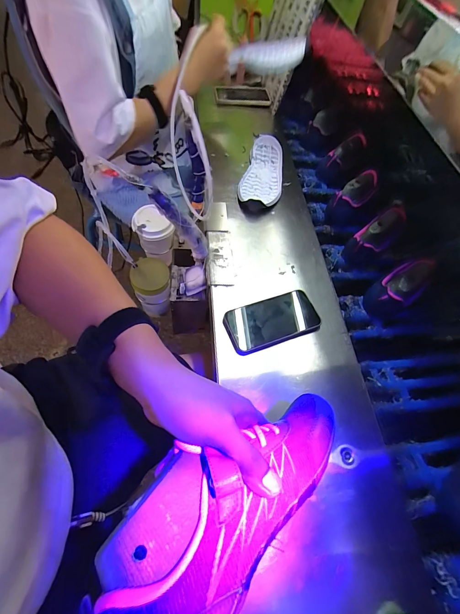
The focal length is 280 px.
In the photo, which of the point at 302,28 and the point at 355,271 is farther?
the point at 302,28

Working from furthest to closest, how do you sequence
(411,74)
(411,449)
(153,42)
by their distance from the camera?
(411,74) > (153,42) > (411,449)

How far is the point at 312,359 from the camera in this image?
0.493 m

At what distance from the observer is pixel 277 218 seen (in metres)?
0.653

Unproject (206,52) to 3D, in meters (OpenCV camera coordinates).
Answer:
(-0.041, -0.452, 0.506)

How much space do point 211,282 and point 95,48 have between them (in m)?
0.442

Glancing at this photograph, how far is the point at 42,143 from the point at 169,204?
2.221ft

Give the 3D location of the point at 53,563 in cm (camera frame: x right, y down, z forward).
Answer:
(-20.6, 30.0, 33.3)

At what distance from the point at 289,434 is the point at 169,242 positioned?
1.643ft

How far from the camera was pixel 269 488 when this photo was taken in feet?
0.669

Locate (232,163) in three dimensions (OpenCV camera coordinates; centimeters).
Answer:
(0.9, -44.8, 89.0)

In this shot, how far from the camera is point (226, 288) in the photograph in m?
0.528

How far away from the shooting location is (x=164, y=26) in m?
0.597

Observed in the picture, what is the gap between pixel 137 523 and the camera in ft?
0.620

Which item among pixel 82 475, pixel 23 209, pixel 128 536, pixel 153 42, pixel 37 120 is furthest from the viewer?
pixel 37 120

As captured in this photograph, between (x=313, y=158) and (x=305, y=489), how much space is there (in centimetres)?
91.9

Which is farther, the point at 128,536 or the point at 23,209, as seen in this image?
the point at 23,209

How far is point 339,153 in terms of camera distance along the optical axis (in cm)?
72.8

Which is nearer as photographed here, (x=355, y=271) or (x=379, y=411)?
(x=379, y=411)

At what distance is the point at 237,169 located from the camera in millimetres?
730

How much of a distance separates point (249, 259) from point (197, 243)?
0.114 m

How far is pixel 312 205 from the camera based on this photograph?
2.451 ft

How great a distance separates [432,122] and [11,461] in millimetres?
1115
